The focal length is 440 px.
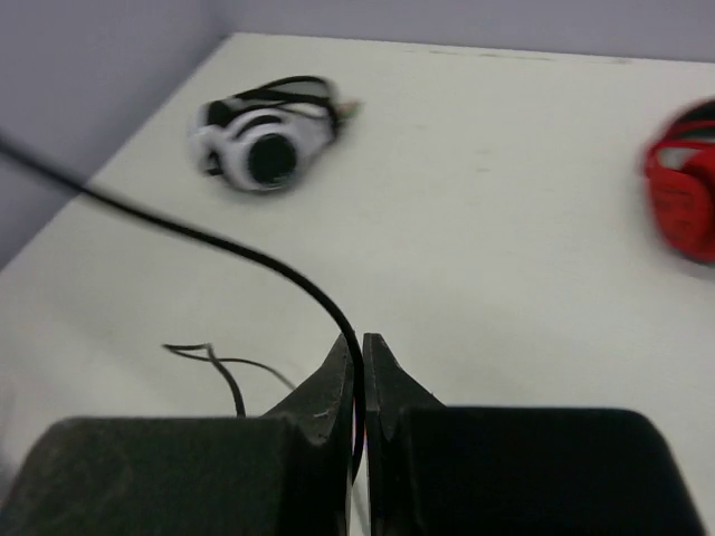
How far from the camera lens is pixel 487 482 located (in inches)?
1.22

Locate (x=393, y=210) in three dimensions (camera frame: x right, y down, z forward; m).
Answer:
(0.033, -0.065, 0.469)

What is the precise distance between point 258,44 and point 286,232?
0.441 metres

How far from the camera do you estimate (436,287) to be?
1.330 ft

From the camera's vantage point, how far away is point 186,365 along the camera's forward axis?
1.428 feet

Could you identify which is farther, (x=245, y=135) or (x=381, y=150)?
(x=381, y=150)

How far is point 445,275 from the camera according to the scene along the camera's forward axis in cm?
40.9

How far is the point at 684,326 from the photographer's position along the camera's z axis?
0.329 m

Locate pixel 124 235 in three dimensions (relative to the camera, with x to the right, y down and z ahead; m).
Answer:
(-0.313, -0.047, 0.572)

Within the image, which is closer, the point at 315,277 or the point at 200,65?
the point at 315,277

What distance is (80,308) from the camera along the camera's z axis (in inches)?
20.53

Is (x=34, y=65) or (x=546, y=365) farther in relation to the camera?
(x=34, y=65)

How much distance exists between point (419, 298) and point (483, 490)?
14.82 inches

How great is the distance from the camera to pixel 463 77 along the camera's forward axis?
556mm

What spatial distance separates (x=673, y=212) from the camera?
1.080 ft

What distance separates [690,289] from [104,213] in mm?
683

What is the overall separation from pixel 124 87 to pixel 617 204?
0.737 metres
